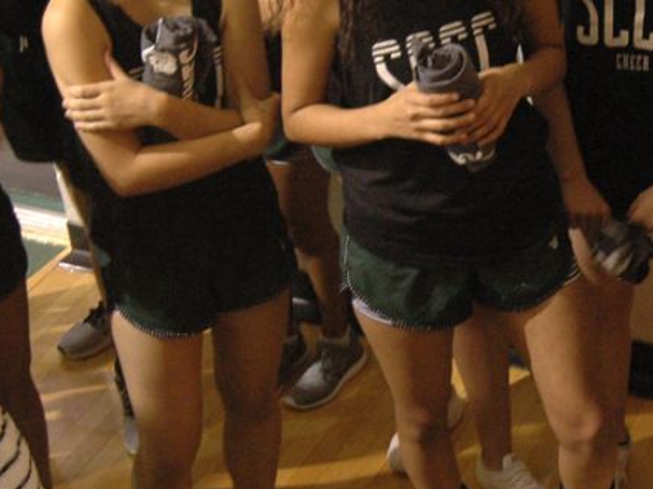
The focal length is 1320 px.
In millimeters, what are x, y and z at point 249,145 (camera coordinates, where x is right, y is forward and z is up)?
(-128, 2216, 165)

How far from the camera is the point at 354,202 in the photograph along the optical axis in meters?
2.21

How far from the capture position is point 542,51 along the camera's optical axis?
2173mm

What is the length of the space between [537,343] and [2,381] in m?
1.03

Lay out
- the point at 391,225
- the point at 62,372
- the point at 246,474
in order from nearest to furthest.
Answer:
the point at 391,225
the point at 246,474
the point at 62,372

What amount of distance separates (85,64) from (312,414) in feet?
4.46

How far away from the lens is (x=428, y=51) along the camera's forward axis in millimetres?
2035

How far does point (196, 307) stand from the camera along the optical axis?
7.57 ft

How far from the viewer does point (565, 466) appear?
241cm

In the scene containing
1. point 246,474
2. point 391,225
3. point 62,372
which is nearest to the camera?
point 391,225

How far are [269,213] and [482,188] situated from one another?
421mm

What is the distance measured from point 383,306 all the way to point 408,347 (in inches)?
3.6

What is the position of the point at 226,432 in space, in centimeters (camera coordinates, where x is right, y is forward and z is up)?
(-19, 261, -37)

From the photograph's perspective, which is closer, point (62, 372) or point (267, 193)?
point (267, 193)

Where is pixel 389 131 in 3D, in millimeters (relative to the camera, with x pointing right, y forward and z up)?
(99, 2055, 176)

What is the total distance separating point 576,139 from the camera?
2365mm

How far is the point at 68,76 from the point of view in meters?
2.15

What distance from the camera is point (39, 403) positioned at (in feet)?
8.83

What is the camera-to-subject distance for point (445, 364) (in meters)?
2.33

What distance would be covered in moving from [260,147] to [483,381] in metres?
0.72

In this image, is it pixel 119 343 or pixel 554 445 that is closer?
pixel 119 343

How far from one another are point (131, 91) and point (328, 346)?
4.38 ft

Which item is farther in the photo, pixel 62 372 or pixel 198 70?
pixel 62 372
